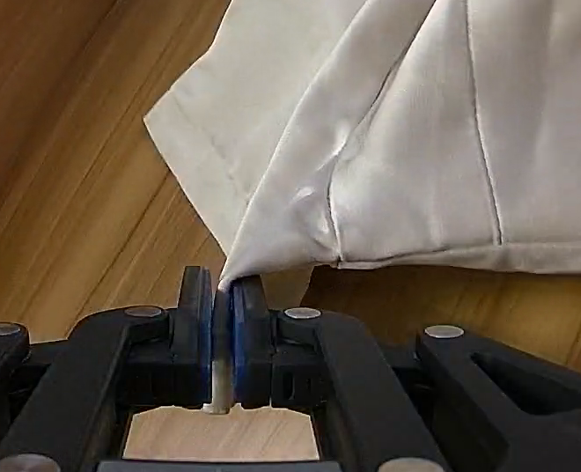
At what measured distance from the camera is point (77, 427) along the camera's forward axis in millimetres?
66

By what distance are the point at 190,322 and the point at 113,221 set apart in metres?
0.181

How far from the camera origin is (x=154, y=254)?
25.7 cm

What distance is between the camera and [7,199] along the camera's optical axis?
12.19 inches

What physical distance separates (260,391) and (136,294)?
6.47 inches

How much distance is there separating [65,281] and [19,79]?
11.3 centimetres

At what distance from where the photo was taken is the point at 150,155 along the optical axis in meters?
0.280

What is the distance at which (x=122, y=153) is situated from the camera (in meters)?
0.288

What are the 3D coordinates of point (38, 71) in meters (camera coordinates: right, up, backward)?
(-0.129, 0.082, -0.313)

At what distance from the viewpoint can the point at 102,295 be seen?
258mm

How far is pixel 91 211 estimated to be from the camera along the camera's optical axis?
0.281m

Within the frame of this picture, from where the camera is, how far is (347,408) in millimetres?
74

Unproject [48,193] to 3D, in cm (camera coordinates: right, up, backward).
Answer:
(-11.4, 1.8, -29.8)

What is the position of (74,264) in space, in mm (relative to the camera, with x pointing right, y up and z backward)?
(-91, -14, -272)

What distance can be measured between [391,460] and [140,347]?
4.5 cm

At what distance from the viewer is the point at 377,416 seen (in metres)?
0.071
